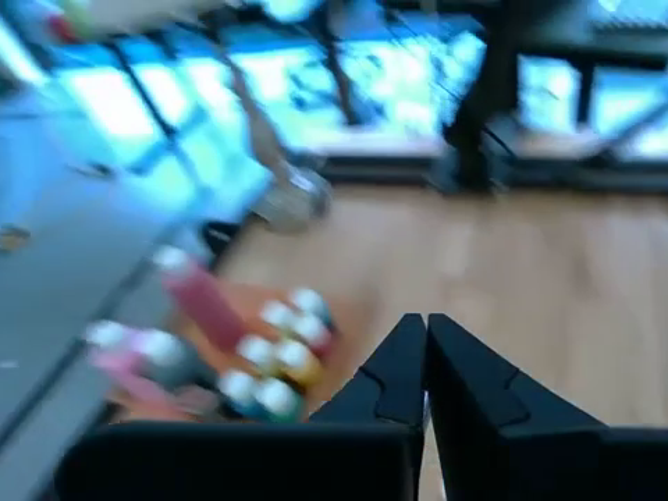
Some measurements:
What width must the gripper clear to close on the bottle at column 191, row 284, in cm? Format: JSON
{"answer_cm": 5.0}
Guess how far the white cap at column 234, row 382 is from the lens. I need it in cm. Format: JSON
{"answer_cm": 44.5}
At what distance from the camera does the bottle at column 191, row 284 appear, in cm? Format: JSON
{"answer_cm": 51.9}
